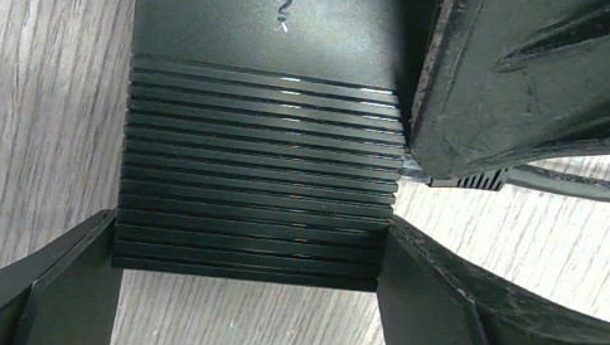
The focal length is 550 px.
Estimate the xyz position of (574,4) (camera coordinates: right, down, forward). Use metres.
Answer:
(0.041, -0.026, 0.086)

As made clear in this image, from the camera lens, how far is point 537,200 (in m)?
0.172

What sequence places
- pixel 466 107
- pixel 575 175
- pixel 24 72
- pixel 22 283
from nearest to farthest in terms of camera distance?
pixel 22 283 < pixel 466 107 < pixel 24 72 < pixel 575 175

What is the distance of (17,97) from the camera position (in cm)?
13.4

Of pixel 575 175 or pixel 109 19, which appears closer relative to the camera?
pixel 109 19

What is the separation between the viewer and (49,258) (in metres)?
0.102

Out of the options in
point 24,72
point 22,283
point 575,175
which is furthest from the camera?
point 575,175

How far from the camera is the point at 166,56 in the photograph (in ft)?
0.371

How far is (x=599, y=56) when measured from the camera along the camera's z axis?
3.62 inches

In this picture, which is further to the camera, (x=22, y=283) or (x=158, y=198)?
(x=158, y=198)

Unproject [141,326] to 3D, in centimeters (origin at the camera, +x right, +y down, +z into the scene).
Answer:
(-4.9, 4.6, 16.0)

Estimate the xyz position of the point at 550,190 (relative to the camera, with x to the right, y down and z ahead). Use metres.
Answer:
(0.070, 0.005, 0.163)

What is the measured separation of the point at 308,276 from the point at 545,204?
0.084 metres

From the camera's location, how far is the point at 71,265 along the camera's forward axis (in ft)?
0.333

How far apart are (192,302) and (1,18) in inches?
3.69

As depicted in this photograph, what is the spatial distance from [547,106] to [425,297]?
0.042m

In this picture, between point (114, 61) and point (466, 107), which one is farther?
point (114, 61)

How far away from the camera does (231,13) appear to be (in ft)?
0.370

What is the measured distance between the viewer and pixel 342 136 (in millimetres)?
125

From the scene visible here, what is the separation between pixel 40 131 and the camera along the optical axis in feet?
0.452

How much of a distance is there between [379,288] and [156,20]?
3.19 inches

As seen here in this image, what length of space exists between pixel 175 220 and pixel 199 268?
0.013 m
